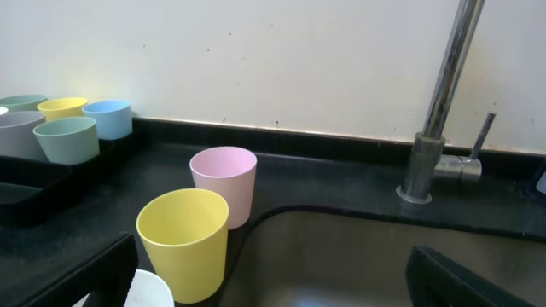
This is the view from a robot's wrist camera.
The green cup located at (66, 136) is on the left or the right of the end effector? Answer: Left
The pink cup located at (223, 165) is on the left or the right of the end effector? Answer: Left
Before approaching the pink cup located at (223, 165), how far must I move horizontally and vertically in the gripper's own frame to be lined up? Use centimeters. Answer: Left 6.8 centimeters, down 10.9 centimeters
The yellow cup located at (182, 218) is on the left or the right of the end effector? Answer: Left
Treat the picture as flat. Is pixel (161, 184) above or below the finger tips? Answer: Above
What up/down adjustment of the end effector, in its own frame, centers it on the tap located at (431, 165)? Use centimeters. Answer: Down 11.7 centimeters
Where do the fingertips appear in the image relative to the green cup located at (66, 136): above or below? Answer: Below
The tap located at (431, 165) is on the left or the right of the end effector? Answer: Right
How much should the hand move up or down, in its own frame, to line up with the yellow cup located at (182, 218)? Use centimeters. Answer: Down 11.3 centimeters
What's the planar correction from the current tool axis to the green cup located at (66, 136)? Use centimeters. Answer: Left 29.1 centimeters, down 8.6 centimeters
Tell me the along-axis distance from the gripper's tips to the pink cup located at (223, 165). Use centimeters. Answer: 24.0 centimeters
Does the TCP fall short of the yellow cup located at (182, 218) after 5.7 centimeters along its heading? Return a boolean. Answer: True
